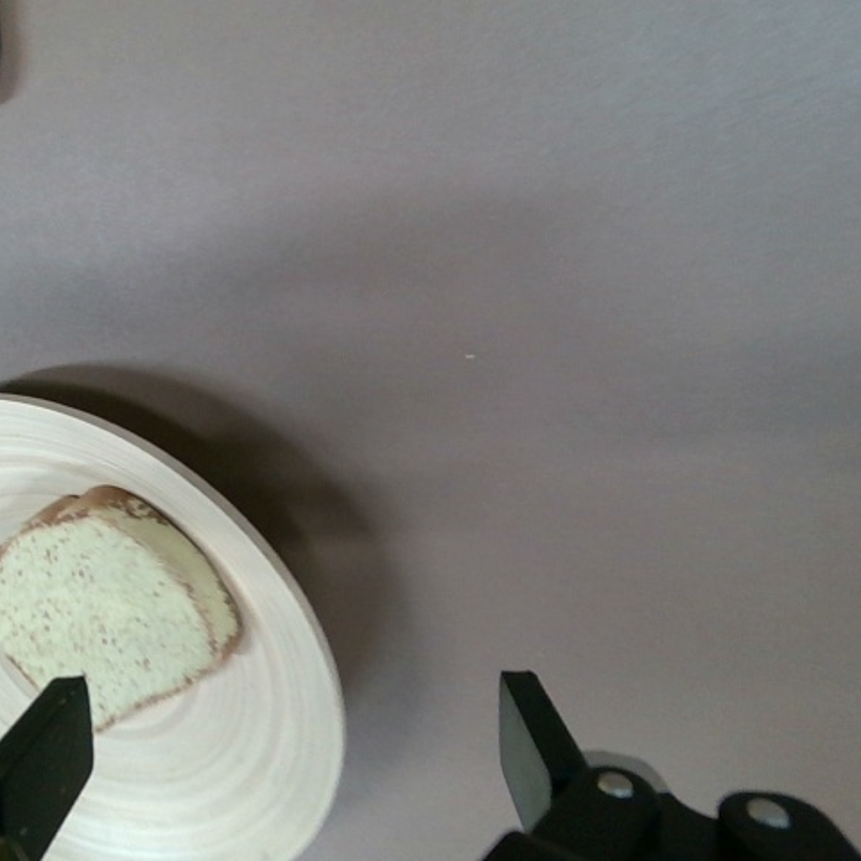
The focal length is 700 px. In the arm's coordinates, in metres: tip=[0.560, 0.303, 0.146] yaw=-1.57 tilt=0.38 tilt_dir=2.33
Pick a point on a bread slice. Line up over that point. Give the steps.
Bread slice: at (99, 591)
Going straight down, the gripper lands at: (409, 450)
Error right in the image ≈ -0.137 m
Error up in the image ≈ -0.070 m
Image right, in the arm's axes = (cos(yaw), sin(yaw)) = (cos(-1.57), sin(-1.57)) = (0.001, -1.000)
Image up, in the arm's axes = (-sin(yaw), cos(yaw)) = (1.000, 0.001)
Move = error right × image right + error up × image up = -0.137 × (0.001, -1.000) + (-0.070) × (1.000, 0.001) = (-0.070, 0.137) m
Target = tip + move = (0.560, 0.303) + (-0.070, 0.137) = (0.490, 0.440) m
Length of the move = √((-0.070)² + 0.137²) = 0.154 m
Lined up already (within 0.02 m)? 0.154 ≥ 0.02, so no
